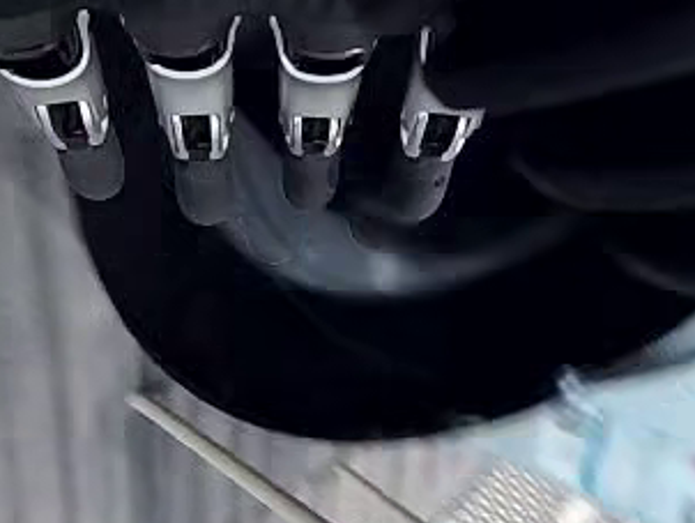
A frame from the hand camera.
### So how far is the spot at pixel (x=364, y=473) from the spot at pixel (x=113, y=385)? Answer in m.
0.952 metres

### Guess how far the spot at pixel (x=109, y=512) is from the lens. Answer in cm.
101.0 centimetres

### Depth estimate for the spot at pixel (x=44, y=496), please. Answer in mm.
898 millimetres

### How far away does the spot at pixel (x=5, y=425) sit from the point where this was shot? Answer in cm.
81.2 centimetres

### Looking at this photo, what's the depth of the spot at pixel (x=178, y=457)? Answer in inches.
43.1 inches

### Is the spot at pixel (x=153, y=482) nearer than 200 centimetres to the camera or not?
yep

